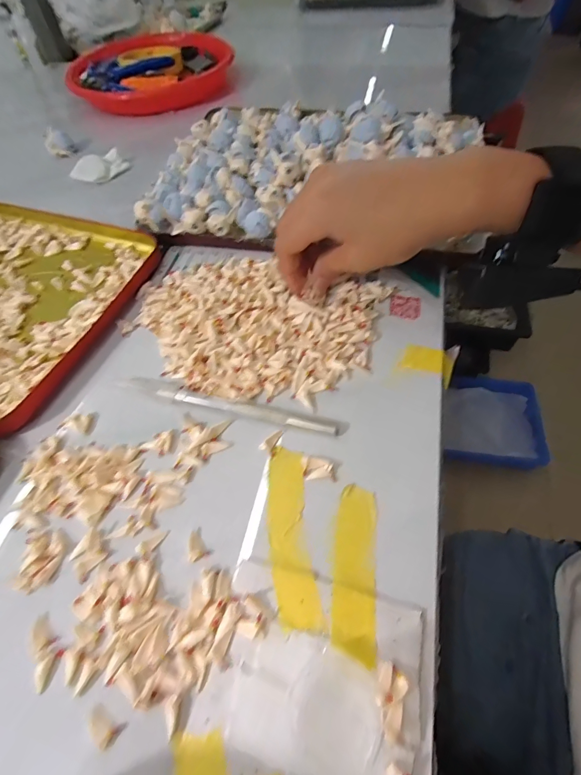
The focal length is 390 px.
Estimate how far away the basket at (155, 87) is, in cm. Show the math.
Edges: (65, 83), (232, 64)
Real size across the line of sight ≈ 23.1 cm
Apparent size = √((232 - 65)² + (83 - 64)²) = 168 px
Distance from the camera = focal length · real size / apparent size = 390 · 23.1 / 168 = 53.6 cm
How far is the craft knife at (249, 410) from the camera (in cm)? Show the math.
Edges: (126, 382), (343, 433)
Real size across the line of sight ≈ 14.1 cm
Apparent size = √((343 - 126)² + (433 - 382)²) = 223 px
Distance from the camera = focal length · real size / apparent size = 390 · 14.1 / 223 = 24.7 cm
